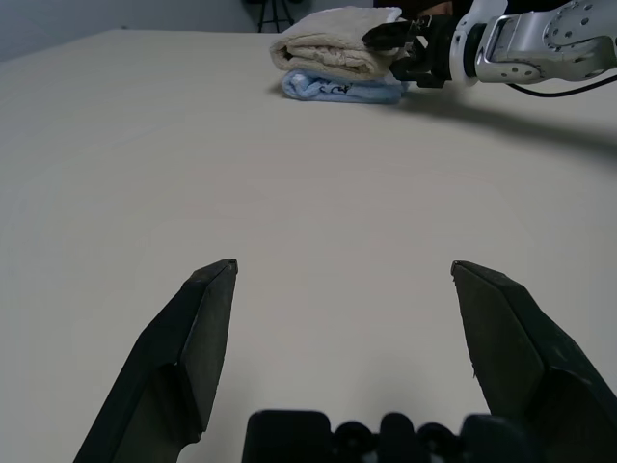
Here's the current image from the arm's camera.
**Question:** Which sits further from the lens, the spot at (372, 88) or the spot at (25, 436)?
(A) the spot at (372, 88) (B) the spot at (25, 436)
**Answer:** A

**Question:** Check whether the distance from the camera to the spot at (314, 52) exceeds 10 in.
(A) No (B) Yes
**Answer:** B

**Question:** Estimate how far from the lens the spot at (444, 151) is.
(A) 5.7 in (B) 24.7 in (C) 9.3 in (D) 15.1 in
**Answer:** D

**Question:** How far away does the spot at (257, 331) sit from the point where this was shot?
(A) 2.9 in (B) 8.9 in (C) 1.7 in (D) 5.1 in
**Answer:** B

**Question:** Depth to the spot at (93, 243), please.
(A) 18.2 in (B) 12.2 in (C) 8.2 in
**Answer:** B

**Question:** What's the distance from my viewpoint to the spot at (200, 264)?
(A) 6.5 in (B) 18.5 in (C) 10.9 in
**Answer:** C

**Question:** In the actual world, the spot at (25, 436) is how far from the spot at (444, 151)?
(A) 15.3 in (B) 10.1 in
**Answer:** A

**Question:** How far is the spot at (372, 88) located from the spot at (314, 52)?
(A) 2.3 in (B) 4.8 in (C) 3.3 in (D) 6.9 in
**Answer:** C

